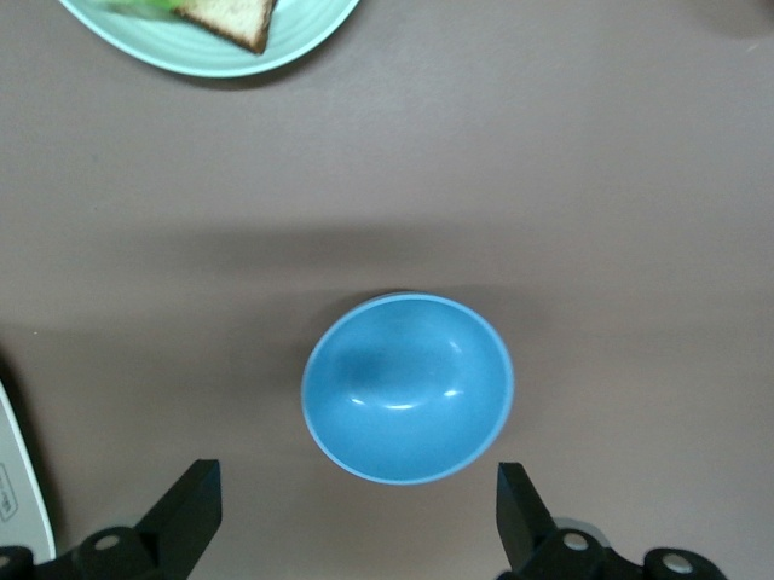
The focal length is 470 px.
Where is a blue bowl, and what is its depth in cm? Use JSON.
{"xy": [409, 381], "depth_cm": 34.3}
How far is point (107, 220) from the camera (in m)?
0.300
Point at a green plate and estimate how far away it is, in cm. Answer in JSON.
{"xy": [151, 35], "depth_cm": 26.2}
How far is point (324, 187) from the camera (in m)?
0.307
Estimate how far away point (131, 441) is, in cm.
34.8
